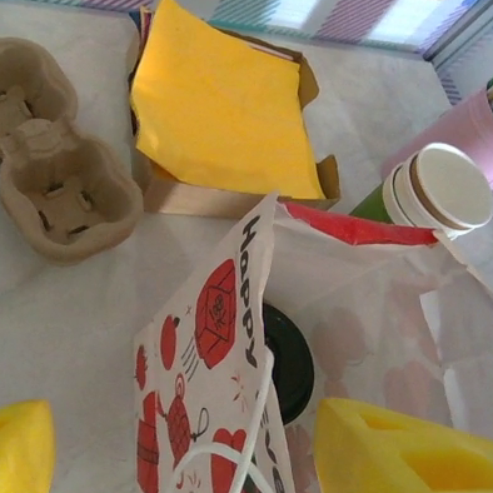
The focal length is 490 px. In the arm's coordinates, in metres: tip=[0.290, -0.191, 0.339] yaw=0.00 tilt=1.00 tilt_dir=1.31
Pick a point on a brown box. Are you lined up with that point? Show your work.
Brown box: pixel (168, 195)
Spot straight below the gripper: (17, 484)
Gap right in the picture ≈ 0.098 m
Gap up in the picture ≈ 0.244 m
Picture right, in the arm's axes = (cos(yaw), sin(yaw)) = (cos(0.00), sin(0.00)) = (1.000, 0.000)
Picture up, in the arm's axes = (-sin(yaw), cos(yaw)) = (0.000, 1.000)
Move = gap right × picture right + gap up × picture up = 0.098 × (1.000, 0.000) + 0.244 × (0.000, 1.000) = (0.098, 0.244) m
New position = tip + move = (0.290, -0.191) + (0.098, 0.244) = (0.388, 0.053) m
Distance to move = √(0.098² + 0.244²) = 0.263 m
Lined up (within 0.02 m)? 0.263 ≥ 0.02, so no
